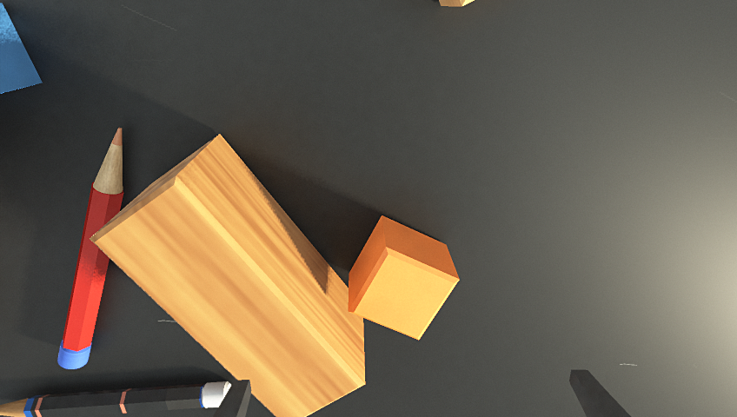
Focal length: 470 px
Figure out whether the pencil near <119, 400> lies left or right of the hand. Left
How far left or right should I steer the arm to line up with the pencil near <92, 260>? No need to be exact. 11 centimeters left
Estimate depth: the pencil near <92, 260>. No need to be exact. 17 centimeters
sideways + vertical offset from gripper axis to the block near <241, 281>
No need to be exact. 5 centimeters left and 2 centimeters up
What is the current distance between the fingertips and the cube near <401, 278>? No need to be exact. 4 centimeters
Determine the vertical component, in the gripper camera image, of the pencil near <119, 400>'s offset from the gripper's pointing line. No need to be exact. 6 centimeters down
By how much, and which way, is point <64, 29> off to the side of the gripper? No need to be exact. 10 centimeters left
